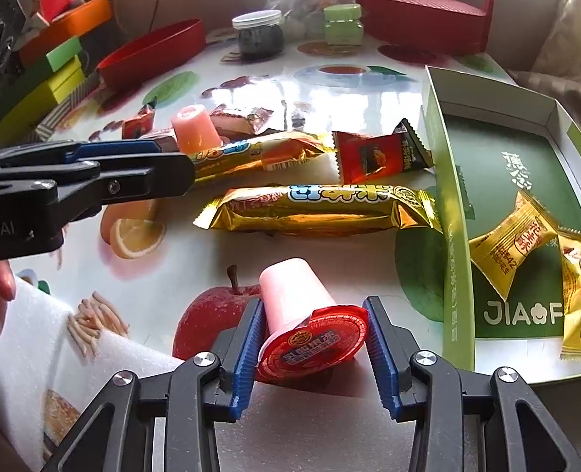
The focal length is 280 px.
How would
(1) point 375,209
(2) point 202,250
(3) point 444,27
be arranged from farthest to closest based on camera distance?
(3) point 444,27 → (2) point 202,250 → (1) point 375,209

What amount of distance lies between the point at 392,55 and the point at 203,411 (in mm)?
398

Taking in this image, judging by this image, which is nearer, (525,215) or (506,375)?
(506,375)

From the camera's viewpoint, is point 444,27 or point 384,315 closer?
point 384,315

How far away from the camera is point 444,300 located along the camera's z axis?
124 millimetres

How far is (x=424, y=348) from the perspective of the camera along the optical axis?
0.114m

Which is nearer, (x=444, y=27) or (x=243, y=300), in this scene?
(x=243, y=300)

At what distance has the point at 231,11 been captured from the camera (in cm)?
48.0

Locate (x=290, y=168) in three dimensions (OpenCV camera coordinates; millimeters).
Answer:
(-1, -46, 189)

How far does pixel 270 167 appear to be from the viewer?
17.9 cm

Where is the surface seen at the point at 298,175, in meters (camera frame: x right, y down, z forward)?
(0.005, -0.040, 0.185)

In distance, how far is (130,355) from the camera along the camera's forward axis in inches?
4.98

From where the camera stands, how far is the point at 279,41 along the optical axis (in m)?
0.328

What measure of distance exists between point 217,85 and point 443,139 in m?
0.265

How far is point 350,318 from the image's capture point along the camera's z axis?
0.091 meters

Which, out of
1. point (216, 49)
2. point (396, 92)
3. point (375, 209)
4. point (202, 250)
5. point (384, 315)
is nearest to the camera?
point (384, 315)

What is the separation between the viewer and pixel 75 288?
164 millimetres

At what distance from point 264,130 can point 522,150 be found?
21.7cm

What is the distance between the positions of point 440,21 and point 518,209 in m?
0.328

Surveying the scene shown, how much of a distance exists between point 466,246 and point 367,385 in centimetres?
7.5

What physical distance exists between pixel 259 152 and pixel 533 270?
184 mm

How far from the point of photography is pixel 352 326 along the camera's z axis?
93 millimetres

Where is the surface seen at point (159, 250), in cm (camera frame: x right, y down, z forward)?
(-8.6, 1.0, 17.0)
